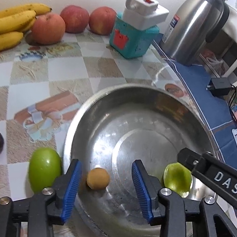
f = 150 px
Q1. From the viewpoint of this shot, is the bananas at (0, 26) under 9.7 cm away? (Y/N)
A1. N

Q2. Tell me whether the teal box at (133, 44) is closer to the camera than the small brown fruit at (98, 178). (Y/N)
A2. N

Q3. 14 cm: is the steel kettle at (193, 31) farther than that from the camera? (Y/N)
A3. Y

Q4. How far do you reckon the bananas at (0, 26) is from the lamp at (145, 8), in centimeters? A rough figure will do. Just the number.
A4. 27

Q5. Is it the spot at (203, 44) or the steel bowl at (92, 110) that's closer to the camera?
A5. steel bowl at (92, 110)

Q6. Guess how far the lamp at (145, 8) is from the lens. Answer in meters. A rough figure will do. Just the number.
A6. 0.20

